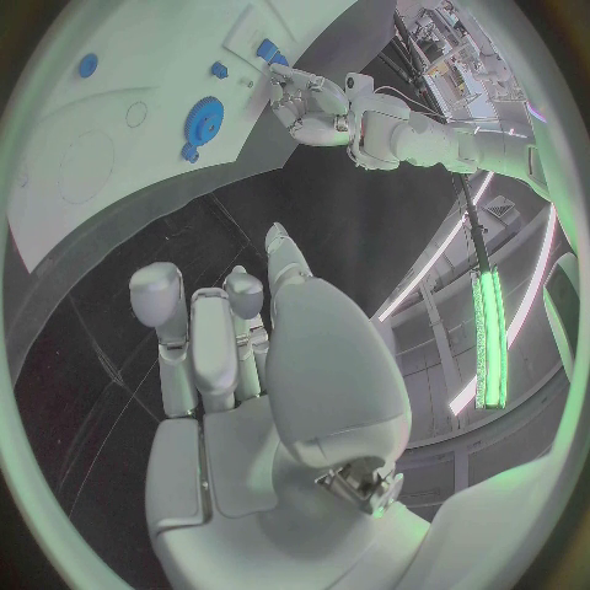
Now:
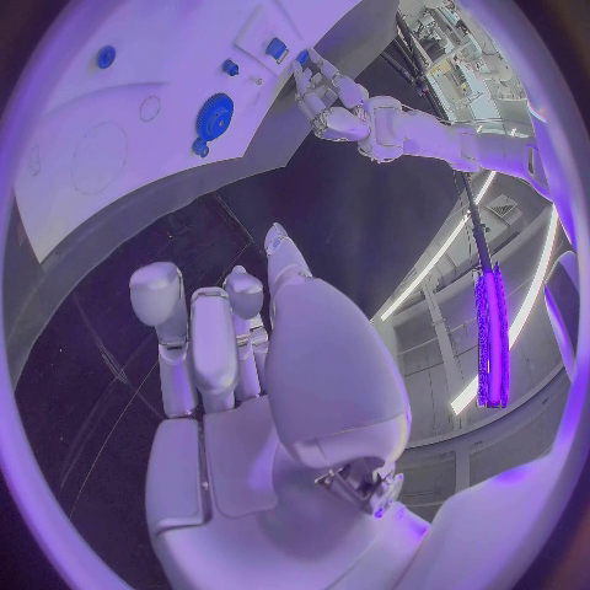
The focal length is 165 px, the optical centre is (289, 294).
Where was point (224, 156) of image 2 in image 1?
[215, 161]
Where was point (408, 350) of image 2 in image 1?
[406, 351]
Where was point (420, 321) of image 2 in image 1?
[419, 322]
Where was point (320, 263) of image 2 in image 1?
[319, 263]
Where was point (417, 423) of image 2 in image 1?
[415, 424]
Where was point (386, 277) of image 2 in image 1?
[384, 278]
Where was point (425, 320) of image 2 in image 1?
[423, 320]
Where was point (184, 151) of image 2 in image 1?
[174, 157]
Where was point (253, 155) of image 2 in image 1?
[248, 158]
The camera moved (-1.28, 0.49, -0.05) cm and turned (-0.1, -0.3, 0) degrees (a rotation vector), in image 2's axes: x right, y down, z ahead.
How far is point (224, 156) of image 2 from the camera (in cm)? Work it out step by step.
Same point in image 1: (215, 161)
Lens distortion: too large to triangulate
Depth by eye ≈ 27.5 cm
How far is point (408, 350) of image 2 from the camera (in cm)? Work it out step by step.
Same point in image 1: (406, 351)
Lens distortion: too large to triangulate
Depth by eye ≈ 234.3 cm
